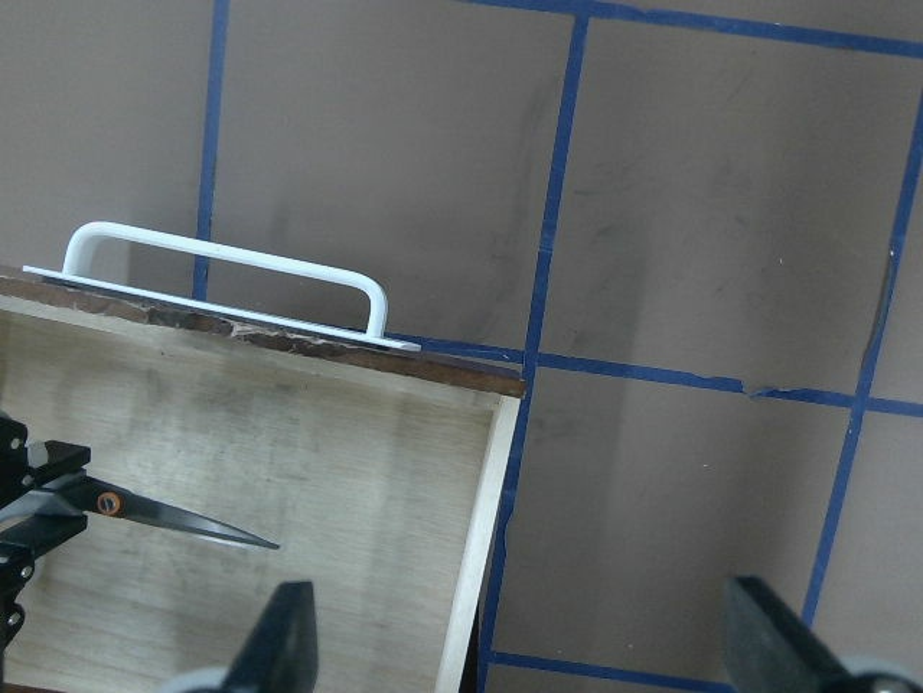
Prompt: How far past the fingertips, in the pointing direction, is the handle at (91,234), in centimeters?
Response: 19.3 centimetres

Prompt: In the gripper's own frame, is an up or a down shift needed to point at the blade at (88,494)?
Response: down

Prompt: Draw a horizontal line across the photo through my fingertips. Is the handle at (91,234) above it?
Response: yes

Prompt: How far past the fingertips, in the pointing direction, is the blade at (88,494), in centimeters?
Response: 14.8 centimetres

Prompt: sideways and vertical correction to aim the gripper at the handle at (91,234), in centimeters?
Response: 20.4 centimetres left; 9.9 centimetres up

